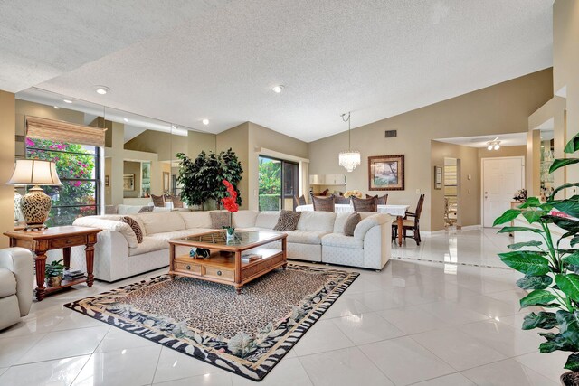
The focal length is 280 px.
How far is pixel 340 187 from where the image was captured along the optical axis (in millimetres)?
8859

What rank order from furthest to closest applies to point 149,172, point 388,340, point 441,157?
point 441,157 → point 149,172 → point 388,340

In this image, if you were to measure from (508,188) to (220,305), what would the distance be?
9.08 metres

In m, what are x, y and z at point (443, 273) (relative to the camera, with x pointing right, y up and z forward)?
(2.19, -1.14, 3.97)

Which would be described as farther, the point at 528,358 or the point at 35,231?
the point at 35,231

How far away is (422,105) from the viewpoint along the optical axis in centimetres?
724

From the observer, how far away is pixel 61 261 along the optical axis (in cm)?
389

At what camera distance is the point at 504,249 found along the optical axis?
5496 mm

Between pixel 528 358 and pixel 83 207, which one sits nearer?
pixel 528 358

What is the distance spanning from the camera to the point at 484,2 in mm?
3457

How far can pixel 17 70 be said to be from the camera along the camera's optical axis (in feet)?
8.85

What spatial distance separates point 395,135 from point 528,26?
368cm

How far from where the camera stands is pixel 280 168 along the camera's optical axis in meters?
7.91

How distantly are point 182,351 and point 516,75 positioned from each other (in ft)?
26.6

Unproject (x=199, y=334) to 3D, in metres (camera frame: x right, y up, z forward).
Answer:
(-0.72, -1.14, 2.25)

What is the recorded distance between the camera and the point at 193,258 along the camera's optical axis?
353 cm

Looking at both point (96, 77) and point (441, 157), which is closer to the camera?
point (96, 77)

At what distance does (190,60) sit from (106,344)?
10.4 feet

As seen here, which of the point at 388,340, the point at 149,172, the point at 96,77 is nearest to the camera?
the point at 388,340

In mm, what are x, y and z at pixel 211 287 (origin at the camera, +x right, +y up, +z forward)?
(-942, -1143, 3363)

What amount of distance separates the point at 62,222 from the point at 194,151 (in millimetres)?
2654

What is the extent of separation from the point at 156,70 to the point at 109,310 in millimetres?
2892

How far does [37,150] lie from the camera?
12.3 ft
